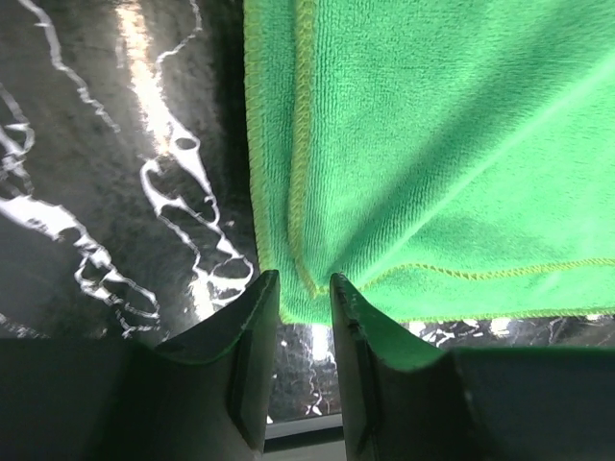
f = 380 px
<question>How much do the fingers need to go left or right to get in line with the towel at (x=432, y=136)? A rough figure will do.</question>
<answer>Right by 5 centimeters</answer>
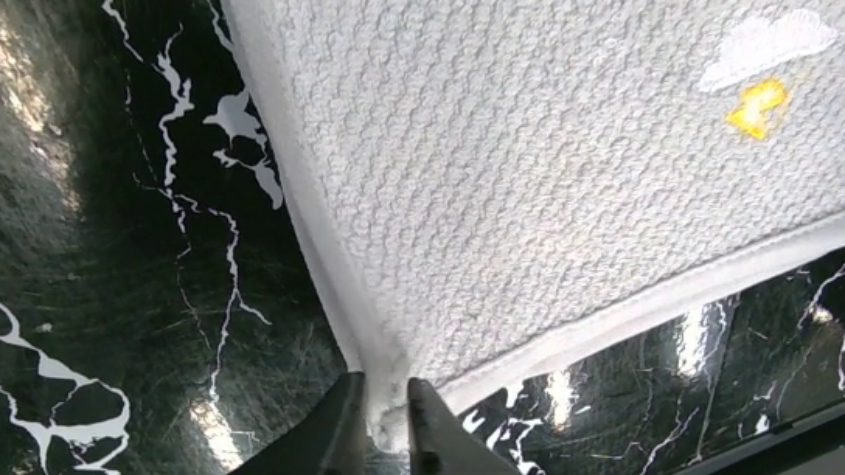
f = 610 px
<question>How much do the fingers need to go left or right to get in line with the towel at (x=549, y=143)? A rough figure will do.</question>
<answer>Right by 4 centimeters</answer>
